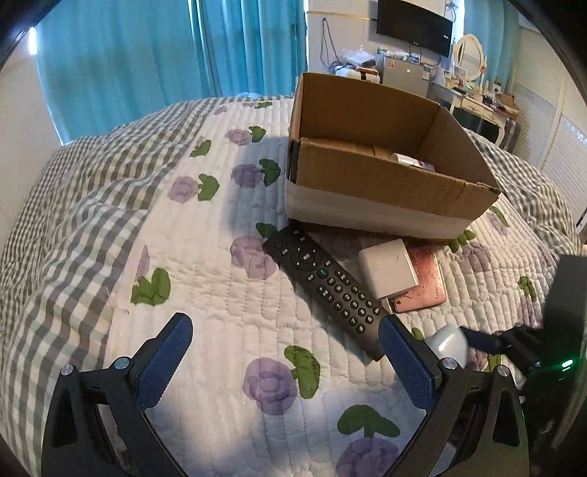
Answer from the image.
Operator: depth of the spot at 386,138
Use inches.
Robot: approximately 11.7in
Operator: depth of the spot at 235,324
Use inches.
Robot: approximately 6.8in
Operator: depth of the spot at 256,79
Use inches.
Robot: approximately 62.8in
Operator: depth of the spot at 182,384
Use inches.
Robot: approximately 4.9in
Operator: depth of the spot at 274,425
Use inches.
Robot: approximately 5.0in
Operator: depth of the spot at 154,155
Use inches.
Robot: approximately 10.2in
